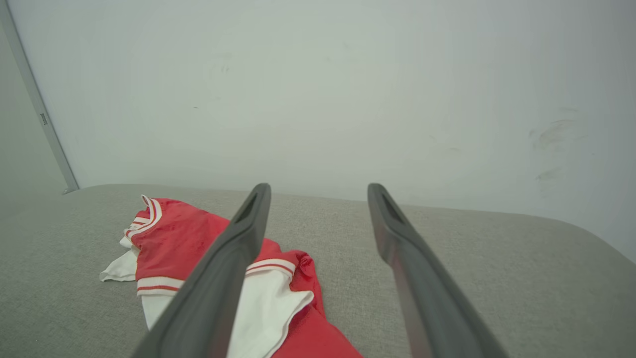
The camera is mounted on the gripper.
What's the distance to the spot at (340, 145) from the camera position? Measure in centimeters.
59.2
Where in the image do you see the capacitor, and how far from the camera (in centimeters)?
no capacitor in view
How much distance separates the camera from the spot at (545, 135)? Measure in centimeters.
48.8
